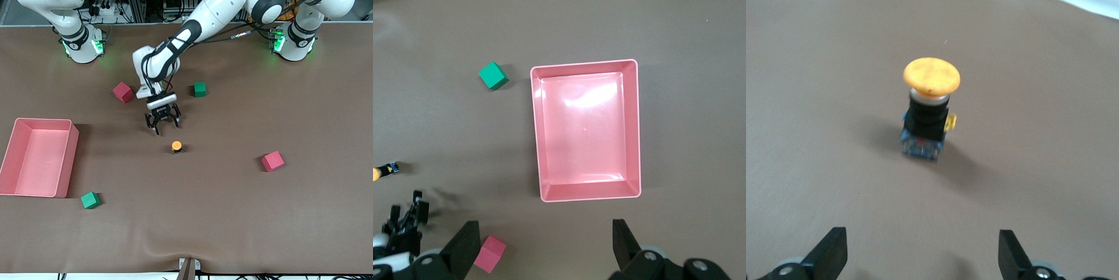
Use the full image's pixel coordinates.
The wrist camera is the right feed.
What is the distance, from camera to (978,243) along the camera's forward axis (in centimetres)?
17.4

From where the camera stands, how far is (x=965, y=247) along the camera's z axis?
17.1cm

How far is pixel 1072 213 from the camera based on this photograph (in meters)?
0.196

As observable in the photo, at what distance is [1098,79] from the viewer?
1.086 ft

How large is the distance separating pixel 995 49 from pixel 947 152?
19.8 centimetres

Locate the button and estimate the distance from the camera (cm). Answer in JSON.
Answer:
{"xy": [931, 112], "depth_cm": 19.2}

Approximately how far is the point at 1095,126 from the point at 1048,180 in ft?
0.337

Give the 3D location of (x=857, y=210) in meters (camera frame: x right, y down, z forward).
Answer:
(-0.053, 0.050, 0.182)

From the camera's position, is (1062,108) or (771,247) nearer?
(771,247)

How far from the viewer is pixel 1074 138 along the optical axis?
9.95 inches

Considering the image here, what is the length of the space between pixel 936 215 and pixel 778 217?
107 mm

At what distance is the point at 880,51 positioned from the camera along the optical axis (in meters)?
0.322

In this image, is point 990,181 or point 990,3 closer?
point 990,181

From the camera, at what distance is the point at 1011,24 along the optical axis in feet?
1.355

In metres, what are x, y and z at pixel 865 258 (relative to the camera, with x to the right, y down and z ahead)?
(-0.042, 0.075, 0.162)

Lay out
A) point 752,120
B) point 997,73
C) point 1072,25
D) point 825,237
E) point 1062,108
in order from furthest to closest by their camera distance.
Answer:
point 1072,25 → point 997,73 → point 1062,108 → point 752,120 → point 825,237

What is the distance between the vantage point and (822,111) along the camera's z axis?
243 millimetres

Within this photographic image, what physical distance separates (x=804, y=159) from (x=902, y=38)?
0.213 meters
